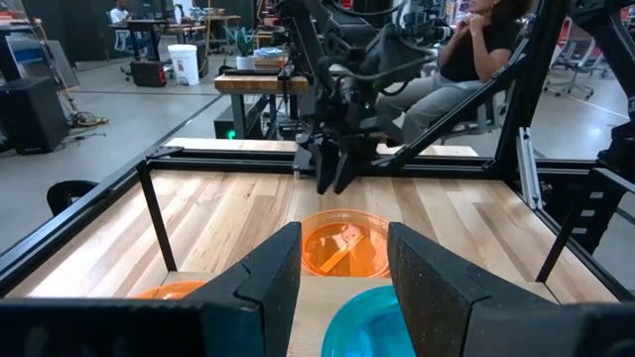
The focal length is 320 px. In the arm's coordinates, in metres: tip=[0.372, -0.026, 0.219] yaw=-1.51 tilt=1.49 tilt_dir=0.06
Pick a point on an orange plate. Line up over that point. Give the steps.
Orange plate: pixel (344, 233)
Going straight down, the gripper lands: below the image
Offset right in the image ≈ 0.024 m
Offset up in the image ≈ 0.313 m
Image right, in the arm's axes = (cos(yaw), sin(yaw)) = (cos(-1.51), sin(-1.51)) = (0.061, -0.998)
Image up, in the arm's axes = (-sin(yaw), cos(yaw)) = (0.998, 0.061)
Move = offset right × image right + offset up × image up = 0.024 × (0.061, -0.998) + 0.313 × (0.998, 0.061) = (0.314, -0.005) m
New position = tip + move = (0.372, -0.026) + (0.314, -0.005) = (0.686, -0.031) m
Distance to move = √(0.314² + (-0.005)²) = 0.314 m
Lined up already (within 0.02 m)? 0.314 ≥ 0.02, so no
